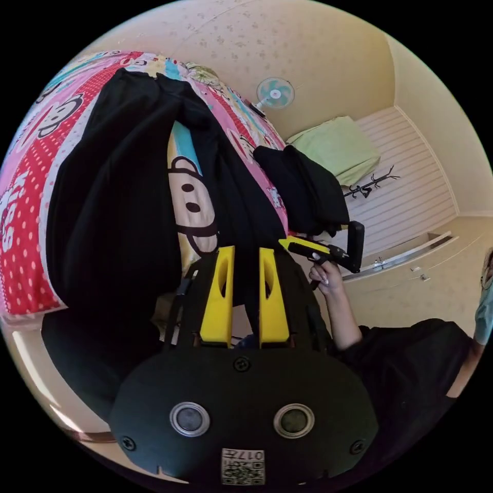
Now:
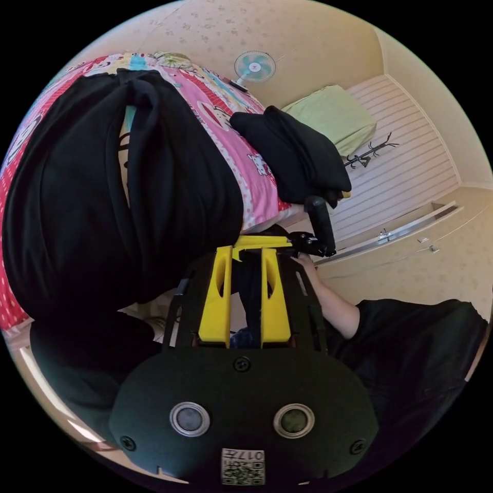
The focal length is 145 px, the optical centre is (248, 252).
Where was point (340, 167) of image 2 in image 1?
[341, 203]
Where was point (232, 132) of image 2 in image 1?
[255, 164]
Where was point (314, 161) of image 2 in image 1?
[321, 199]
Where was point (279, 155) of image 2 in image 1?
[292, 191]
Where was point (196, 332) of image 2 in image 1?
on the gripper
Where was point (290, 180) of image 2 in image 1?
[299, 213]
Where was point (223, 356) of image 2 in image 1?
on the gripper
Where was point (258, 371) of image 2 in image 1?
on the gripper
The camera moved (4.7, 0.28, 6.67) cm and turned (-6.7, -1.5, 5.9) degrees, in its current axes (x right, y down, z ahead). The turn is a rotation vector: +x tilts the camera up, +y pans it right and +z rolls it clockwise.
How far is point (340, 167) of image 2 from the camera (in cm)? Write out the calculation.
Same point in image 1: (341, 203)
Lens distortion: too large to triangulate
Depth by eye ≈ 41.0 cm
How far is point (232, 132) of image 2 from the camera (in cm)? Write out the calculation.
Same point in image 1: (255, 164)
Lens distortion: too large to triangulate
Depth by eye ≈ 36.2 cm
